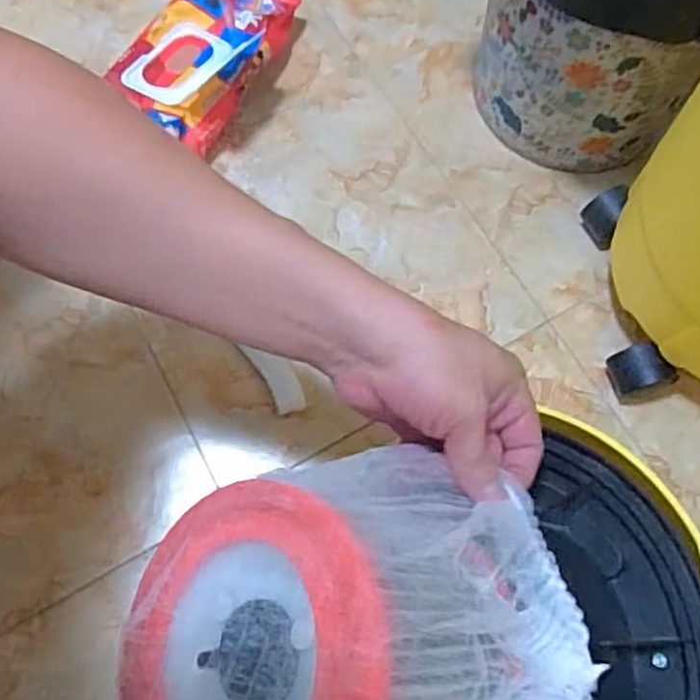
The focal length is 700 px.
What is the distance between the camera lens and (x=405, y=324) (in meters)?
0.335

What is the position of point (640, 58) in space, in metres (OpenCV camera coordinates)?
(0.209, -0.210, 0.482)

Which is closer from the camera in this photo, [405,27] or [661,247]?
[661,247]

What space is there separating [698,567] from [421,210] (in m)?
0.375

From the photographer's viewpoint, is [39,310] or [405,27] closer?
[39,310]

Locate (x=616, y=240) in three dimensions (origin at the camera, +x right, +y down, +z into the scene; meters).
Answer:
(0.218, -0.091, 0.564)

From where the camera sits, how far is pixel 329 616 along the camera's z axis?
0.788ft

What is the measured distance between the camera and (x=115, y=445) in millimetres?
560

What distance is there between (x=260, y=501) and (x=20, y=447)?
35.5 centimetres

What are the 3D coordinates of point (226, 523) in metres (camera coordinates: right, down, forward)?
(-0.047, 0.065, 0.281)

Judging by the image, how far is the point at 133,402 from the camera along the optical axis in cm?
57.1

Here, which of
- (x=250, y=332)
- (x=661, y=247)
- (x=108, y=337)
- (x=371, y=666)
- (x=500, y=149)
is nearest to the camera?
(x=371, y=666)

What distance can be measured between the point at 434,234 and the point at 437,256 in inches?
0.85

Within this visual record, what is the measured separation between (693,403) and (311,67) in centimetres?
46.1

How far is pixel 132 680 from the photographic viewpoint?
11.05 inches

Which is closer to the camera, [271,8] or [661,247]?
[661,247]

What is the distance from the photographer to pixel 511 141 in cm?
63.3

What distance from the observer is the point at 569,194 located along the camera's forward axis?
0.631 meters

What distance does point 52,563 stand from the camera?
52.9 cm

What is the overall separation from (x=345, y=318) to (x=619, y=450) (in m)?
0.166

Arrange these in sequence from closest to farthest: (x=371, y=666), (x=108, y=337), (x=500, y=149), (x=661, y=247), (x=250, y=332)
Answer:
(x=371, y=666) → (x=250, y=332) → (x=661, y=247) → (x=108, y=337) → (x=500, y=149)

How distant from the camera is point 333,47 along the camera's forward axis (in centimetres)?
68.1

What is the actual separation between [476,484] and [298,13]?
543 millimetres
